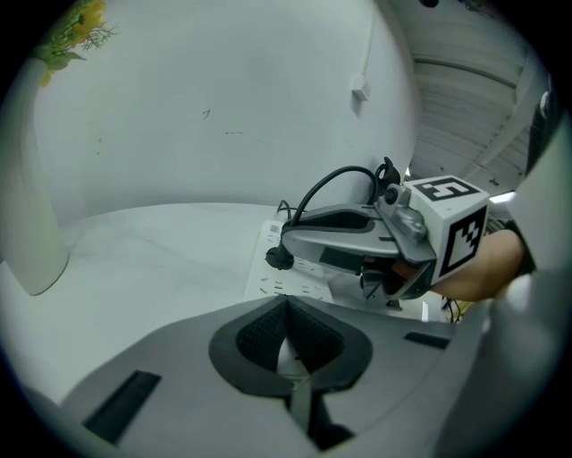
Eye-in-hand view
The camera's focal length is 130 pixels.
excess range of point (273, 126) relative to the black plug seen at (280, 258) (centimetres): 17.8
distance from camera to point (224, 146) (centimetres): 28.5
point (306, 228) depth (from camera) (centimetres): 12.7
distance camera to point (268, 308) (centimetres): 8.5
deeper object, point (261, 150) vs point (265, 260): point (261, 150)
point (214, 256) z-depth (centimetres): 17.5
